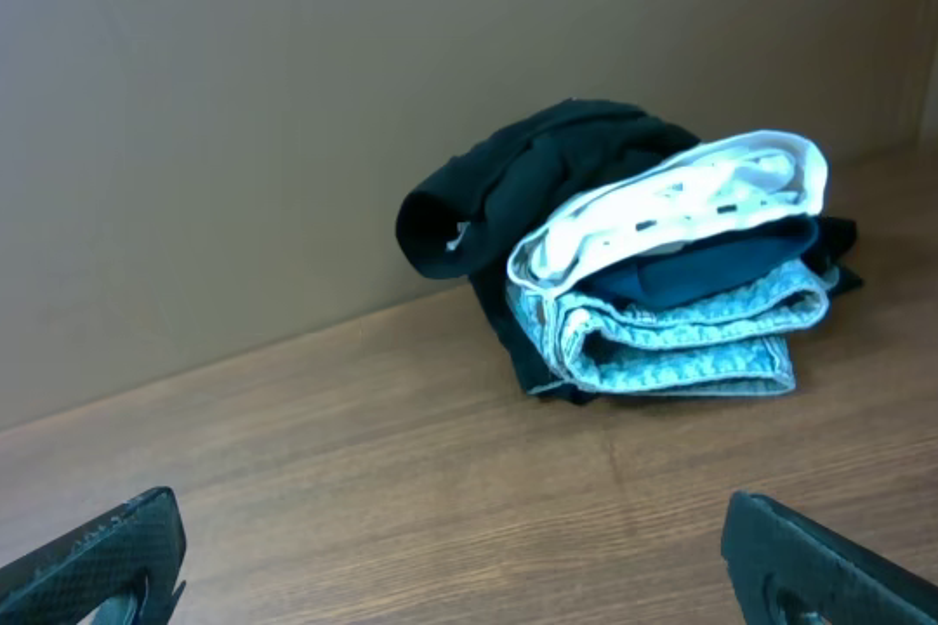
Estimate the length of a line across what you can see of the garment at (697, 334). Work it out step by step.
Physical size: about 16.6 cm
Endpoints: (538, 347), (811, 325)
Apparent size = sqrt((811 - 538)^2 + (347 - 325)^2) = 274 px
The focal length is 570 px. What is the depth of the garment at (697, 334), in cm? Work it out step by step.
Distance from the camera = focal length * physical size / apparent size = 570 * 16.6 / 274 = 34.5 cm
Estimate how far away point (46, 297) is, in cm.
60.5
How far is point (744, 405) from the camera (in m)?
0.346
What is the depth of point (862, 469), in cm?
28.4
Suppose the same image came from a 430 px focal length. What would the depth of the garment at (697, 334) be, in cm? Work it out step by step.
Distance from the camera = focal length * physical size / apparent size = 430 * 16.6 / 274 = 26.1 cm
